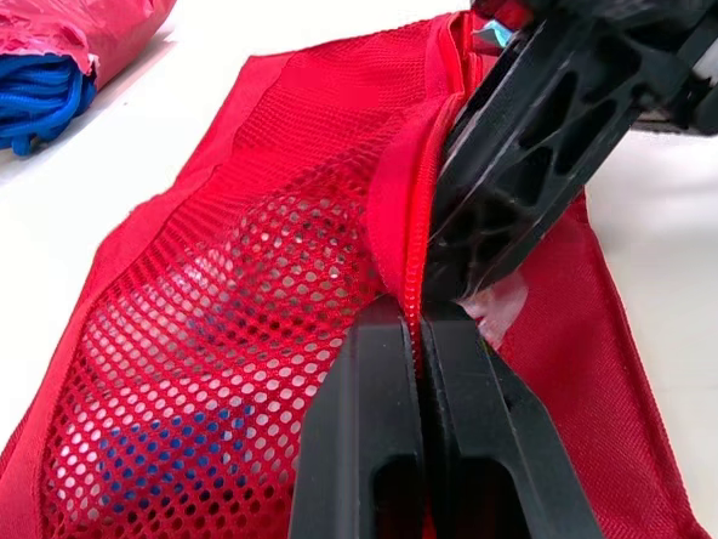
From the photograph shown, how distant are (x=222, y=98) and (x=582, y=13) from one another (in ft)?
0.85

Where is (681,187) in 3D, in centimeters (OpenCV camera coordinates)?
(10.2, -2.6, 14.8)

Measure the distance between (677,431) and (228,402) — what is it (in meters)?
0.10

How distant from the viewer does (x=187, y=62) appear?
1.254 ft

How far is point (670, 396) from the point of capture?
0.345 ft

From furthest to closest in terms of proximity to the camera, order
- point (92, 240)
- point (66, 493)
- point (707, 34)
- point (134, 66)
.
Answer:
point (134, 66) → point (92, 240) → point (66, 493) → point (707, 34)

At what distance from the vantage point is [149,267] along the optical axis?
155 mm

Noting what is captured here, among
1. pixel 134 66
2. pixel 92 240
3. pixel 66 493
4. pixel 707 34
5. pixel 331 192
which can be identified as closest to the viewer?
pixel 707 34

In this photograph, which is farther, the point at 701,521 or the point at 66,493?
the point at 66,493

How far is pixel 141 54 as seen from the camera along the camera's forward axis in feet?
1.47

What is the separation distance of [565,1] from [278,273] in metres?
0.09

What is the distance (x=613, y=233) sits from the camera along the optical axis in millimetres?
141

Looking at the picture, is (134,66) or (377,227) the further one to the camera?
(134,66)

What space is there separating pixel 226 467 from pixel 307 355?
0.096ft

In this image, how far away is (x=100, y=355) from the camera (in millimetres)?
135

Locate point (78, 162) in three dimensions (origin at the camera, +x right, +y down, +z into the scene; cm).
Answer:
(-17.9, -6.8, 30.2)

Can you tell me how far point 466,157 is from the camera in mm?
98

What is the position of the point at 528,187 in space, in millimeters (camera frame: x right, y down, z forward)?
(36, -17, 101)

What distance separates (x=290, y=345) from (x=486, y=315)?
5.4cm

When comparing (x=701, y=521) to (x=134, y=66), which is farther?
(x=134, y=66)

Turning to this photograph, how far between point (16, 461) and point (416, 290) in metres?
0.12

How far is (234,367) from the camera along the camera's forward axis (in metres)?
0.12

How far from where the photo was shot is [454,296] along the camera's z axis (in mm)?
115
